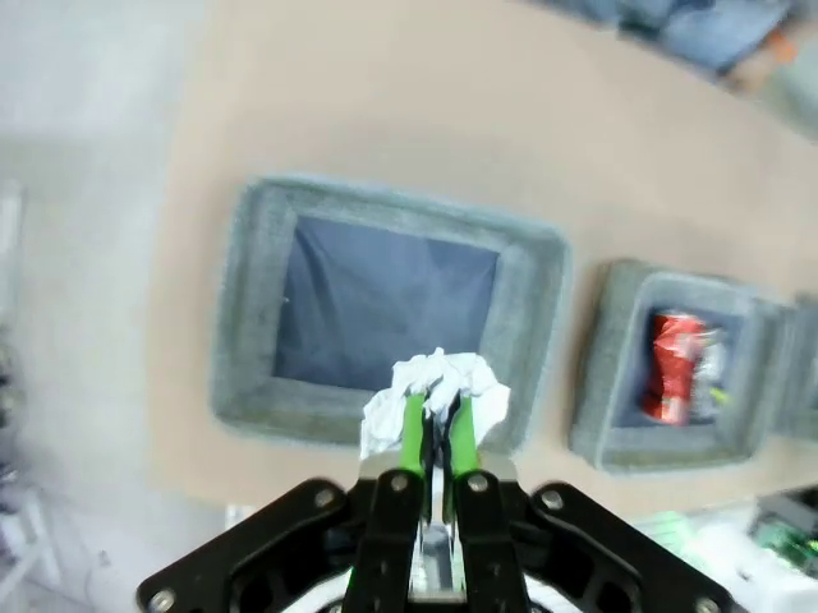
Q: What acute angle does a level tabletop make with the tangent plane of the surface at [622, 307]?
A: 87°
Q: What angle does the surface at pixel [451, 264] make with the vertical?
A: 87°
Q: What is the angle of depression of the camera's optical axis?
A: 80°
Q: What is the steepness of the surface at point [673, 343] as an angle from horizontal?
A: 14°
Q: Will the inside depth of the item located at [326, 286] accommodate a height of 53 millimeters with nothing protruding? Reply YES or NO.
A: YES
